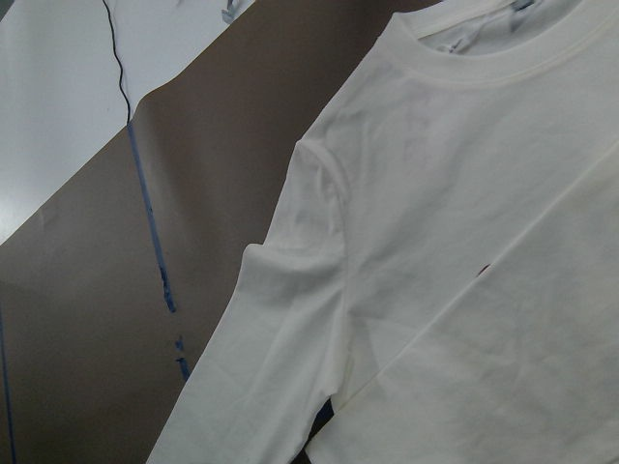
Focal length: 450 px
What is the depth value of point (92, 254) (inches)? Digits only. 23.2
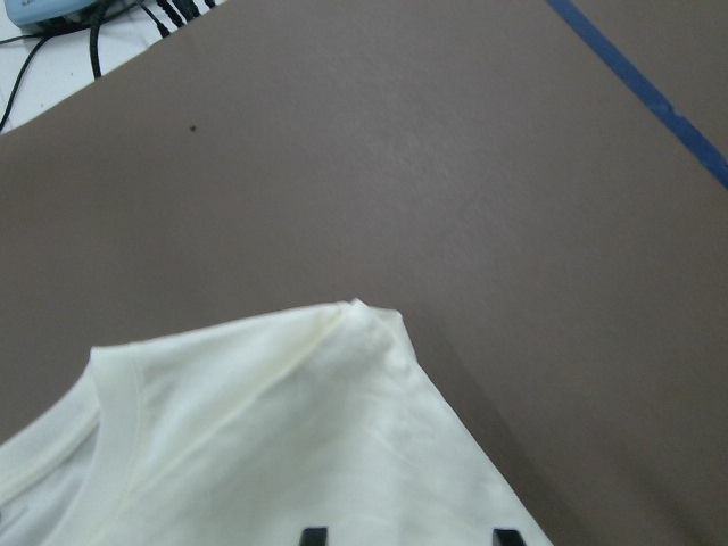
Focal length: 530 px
What is the depth value of point (152, 297) (inches)? Digits only. 11.2
